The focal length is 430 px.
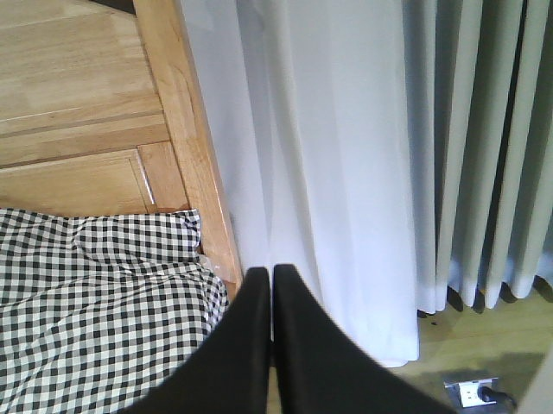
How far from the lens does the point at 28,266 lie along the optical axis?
2.443 ft

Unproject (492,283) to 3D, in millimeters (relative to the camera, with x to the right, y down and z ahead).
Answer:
(639, 266, 1219)

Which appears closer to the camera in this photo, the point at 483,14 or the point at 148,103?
the point at 148,103

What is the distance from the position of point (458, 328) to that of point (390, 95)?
77.8 cm

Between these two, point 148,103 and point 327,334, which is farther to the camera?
point 148,103

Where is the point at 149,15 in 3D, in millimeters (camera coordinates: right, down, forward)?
(-185, -275, 684)

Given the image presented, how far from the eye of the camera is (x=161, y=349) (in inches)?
25.51

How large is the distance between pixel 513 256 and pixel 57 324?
1179mm

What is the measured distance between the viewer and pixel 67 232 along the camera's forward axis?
821 millimetres

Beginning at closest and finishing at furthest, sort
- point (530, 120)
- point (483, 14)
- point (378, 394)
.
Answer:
point (378, 394)
point (483, 14)
point (530, 120)

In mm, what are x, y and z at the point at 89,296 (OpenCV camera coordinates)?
(-294, 179, 720)

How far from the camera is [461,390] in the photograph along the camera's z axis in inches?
41.82

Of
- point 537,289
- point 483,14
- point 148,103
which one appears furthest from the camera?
point 537,289

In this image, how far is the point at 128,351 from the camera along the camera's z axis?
64.9 cm

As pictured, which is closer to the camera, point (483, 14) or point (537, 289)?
point (483, 14)

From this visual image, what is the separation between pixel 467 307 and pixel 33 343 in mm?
1170

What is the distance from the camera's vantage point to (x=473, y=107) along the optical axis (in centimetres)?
103.5

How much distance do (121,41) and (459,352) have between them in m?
1.14

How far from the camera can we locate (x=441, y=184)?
42.64 inches

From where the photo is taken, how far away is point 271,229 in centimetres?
99.0

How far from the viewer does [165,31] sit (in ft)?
2.28

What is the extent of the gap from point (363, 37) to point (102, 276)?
653 mm

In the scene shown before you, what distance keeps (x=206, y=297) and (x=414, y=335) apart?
60.6cm
